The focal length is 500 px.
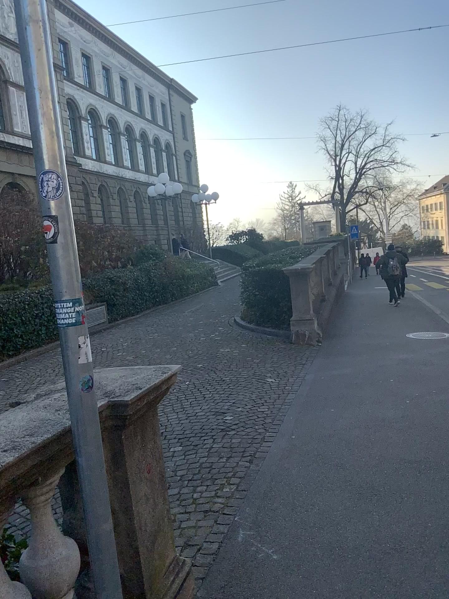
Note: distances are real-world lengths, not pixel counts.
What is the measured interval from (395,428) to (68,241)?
12.0 feet

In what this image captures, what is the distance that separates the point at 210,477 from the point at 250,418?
48.8 inches

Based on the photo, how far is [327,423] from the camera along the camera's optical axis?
442 cm

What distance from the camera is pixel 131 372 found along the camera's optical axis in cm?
208

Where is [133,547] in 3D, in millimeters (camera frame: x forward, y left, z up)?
(1997, 362, -1023)

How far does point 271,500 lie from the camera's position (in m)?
3.14

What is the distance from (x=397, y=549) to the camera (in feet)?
8.31

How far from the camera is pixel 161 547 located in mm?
2111

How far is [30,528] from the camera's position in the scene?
1.68 m

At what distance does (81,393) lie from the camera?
1350 millimetres

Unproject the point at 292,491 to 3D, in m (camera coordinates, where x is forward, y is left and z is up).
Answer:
(3.24, -0.45, -1.29)

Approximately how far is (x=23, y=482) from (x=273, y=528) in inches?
69.5

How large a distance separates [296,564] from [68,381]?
1777 millimetres

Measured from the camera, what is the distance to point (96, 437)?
1398mm

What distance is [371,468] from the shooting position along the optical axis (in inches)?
138

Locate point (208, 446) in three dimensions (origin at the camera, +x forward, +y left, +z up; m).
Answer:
(4.22, 0.13, -1.31)
